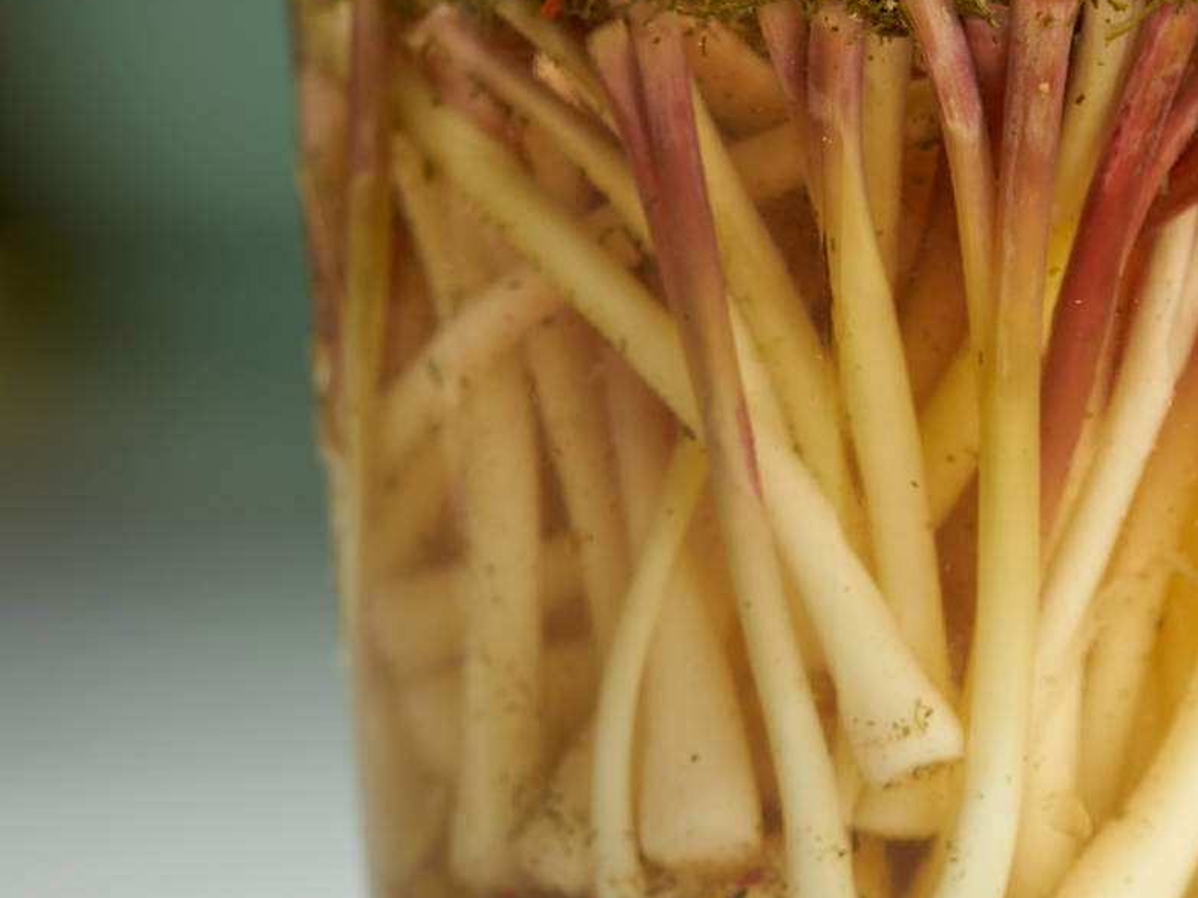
Q: Find the distance between the purple-red stem at (1111, 236) and the camera.
A: Around 38.4 cm.
Q: What is the distance between the camera and the glass jar at (898, 385)?
A: Looks like 38.3 cm.
Q: distance from camera to the point at (556, 877)?
A: About 39.3 cm from the camera.
Q: Find the real distance, not the image one, between the purple-red stem at (1111, 236) and the glass jar at (898, 385).
A: Best guess: 2.0 cm.
Q: What depth does the camera see the point at (965, 373) at?
A: It's 38.4 cm away.
Q: Determine whether the point at (1025, 694) is positioned at a distance of less than 70 cm from the camera. (yes/no)
A: yes
Q: Camera distance of the point at (829, 823)?
A: Roughly 38.3 cm.
